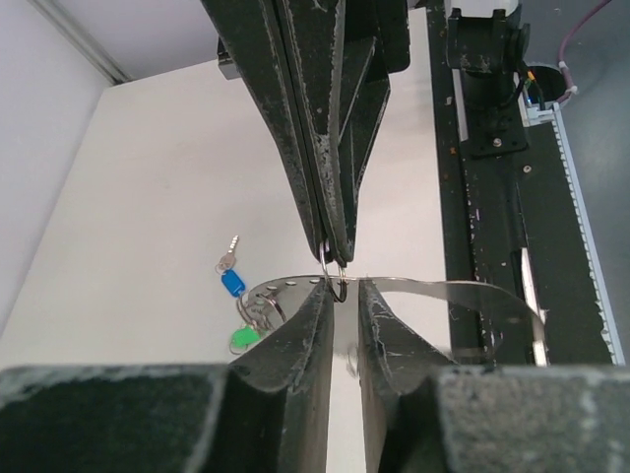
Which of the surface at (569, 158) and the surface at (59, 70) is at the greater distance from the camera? Probably the surface at (59, 70).
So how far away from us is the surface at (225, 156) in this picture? The camera is 72.1 cm from the surface at (225, 156).
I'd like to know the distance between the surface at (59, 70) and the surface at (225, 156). Estimated: 43.4 cm.
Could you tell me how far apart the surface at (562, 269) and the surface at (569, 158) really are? Estimated: 14.9 cm.
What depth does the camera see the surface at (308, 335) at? About 9.5 cm.
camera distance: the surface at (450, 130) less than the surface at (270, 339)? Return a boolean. False
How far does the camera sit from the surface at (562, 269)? I'd say 43.8 cm.
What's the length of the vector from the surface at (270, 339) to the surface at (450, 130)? 55.9 cm
